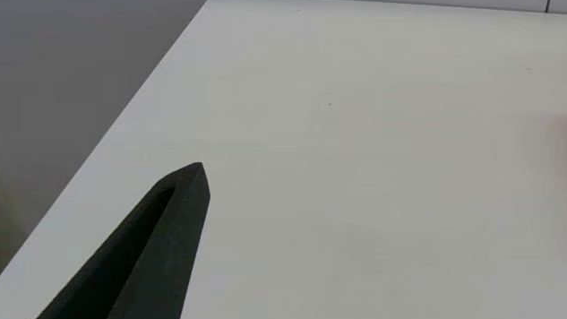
the surface at (111,309)-to-surface at (358,63) depth gap (metres): 0.498
real distance the surface at (191,283) to the surface at (358,63) (metres): 0.313
farther from viewpoint the surface at (435,238) vs the surface at (209,162): surface at (209,162)
distance from the surface at (40,120) to the surface at (545,174) (metres): 0.744
camera-to-surface at (40,120) distance (metres): 0.926
nearer the camera, the surface at (545,174) or the surface at (191,283): surface at (191,283)
